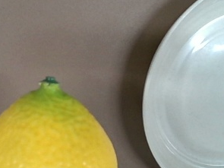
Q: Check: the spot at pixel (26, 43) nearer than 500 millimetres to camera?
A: yes
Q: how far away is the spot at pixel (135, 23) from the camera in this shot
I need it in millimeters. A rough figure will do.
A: 252
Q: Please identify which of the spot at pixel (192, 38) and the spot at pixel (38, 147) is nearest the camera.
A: spot at pixel (38, 147)
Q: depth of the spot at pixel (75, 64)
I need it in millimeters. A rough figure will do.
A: 246
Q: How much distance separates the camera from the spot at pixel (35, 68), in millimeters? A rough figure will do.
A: 237
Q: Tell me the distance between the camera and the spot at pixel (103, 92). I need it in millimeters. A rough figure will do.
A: 259
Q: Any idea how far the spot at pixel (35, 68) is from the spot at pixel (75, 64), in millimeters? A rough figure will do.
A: 33
